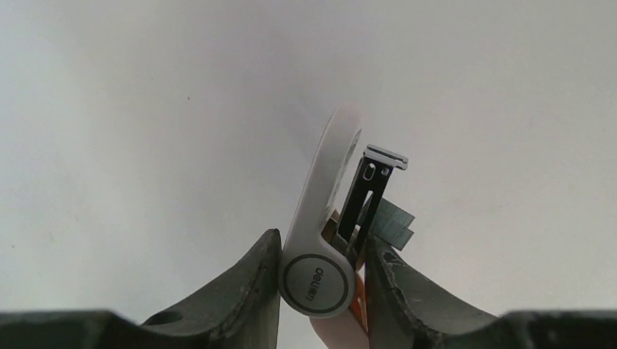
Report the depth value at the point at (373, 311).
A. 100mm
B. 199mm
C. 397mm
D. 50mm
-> A
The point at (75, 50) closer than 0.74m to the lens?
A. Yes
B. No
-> A
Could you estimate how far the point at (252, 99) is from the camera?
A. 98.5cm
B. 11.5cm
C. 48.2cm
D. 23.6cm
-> D
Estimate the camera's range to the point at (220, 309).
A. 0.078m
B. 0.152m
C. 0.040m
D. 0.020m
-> A
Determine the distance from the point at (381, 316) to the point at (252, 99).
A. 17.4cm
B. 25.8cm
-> A
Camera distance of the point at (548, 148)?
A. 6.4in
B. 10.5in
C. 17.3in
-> A
